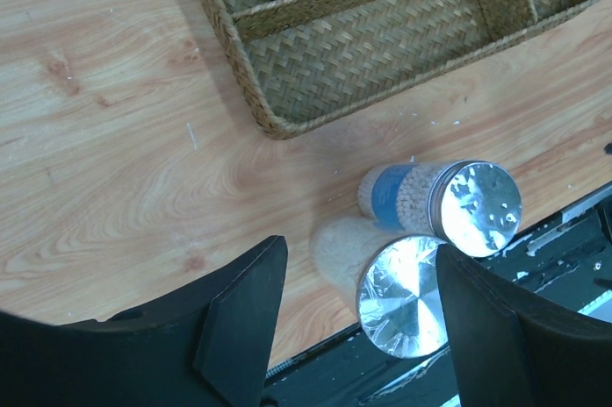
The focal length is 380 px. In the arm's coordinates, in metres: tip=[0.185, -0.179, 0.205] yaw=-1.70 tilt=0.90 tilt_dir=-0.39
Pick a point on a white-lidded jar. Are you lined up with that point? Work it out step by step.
White-lidded jar: pixel (451, 200)
Where the gripper would land if it went straight down: (292, 217)
Offset right in the picture ≈ 0.068 m
Offset up in the picture ≈ 0.019 m
Picture right, in the arm's axes = (cos(yaw), sin(yaw)) = (cos(-1.70), sin(-1.70)) = (-0.129, -0.992)
Picture up, in the arm's axes = (-sin(yaw), cos(yaw)) = (0.992, -0.129)
Move = offset right × picture right + offset up × picture up = 0.068 × (-0.129, -0.992) + 0.019 × (0.992, -0.129) = (0.010, -0.070) m
Target = tip + move = (0.185, -0.179) + (0.010, -0.070) = (0.195, -0.249) m
Distance to move = √(0.010² + (-0.070)²) = 0.071 m
Lined up (within 0.02 m)? 0.071 ≥ 0.02, so no
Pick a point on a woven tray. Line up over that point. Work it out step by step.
Woven tray: pixel (330, 47)
Where the gripper would land if it went straight down: (292, 217)
Offset right in the picture ≈ 0.030 m
Offset up in the picture ≈ 0.150 m
Picture right, in the arm's axes = (cos(yaw), sin(yaw)) = (cos(-1.70), sin(-1.70)) = (-0.129, -0.992)
Picture up, in the arm's axes = (-sin(yaw), cos(yaw)) = (0.992, -0.129)
Move = offset right × picture right + offset up × picture up = 0.030 × (-0.129, -0.992) + 0.150 × (0.992, -0.129) = (0.145, -0.049) m
Target = tip + move = (0.185, -0.179) + (0.145, -0.049) = (0.330, -0.228) m
Distance to move = √(0.145² + (-0.049)²) = 0.153 m
Already lined up (within 0.02 m)? 0.153 ≥ 0.02, so no
